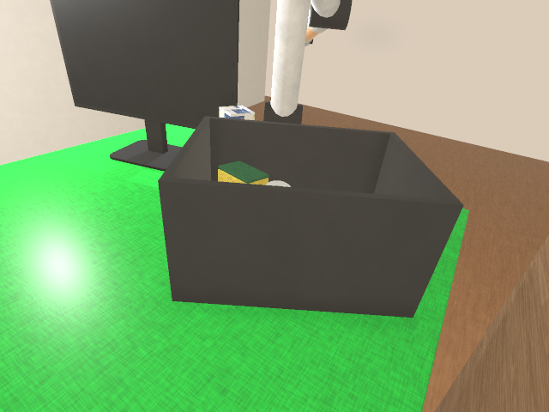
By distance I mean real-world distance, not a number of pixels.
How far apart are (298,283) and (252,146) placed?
323 millimetres

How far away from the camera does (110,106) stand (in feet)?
3.173

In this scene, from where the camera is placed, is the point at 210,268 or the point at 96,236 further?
the point at 96,236

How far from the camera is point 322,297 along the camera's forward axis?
0.514 meters

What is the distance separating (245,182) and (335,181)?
23.2 cm

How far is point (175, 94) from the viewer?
34.78 inches

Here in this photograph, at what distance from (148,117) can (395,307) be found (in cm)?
82.6

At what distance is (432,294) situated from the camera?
0.585m

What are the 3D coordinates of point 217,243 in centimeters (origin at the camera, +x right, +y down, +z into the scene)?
(-8.2, 5.4, 46.1)

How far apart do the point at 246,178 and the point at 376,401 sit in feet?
1.317

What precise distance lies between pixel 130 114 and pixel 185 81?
0.228 metres

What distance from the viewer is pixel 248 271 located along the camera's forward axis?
1.603ft

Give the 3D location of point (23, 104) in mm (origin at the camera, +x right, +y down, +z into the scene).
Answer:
(-1775, -719, 2270)

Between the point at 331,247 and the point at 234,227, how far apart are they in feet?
0.465

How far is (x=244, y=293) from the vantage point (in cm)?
51.3

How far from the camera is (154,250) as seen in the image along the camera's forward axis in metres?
0.628

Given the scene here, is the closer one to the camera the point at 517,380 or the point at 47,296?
the point at 47,296

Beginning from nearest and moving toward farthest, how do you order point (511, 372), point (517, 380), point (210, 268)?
point (210, 268)
point (517, 380)
point (511, 372)

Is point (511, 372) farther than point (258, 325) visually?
Yes

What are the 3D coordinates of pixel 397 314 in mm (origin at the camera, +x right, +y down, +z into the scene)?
(204, 180, 532)

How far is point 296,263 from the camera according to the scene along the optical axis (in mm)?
479

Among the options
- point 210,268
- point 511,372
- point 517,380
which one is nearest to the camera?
point 210,268

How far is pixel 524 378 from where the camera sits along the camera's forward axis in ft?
2.045
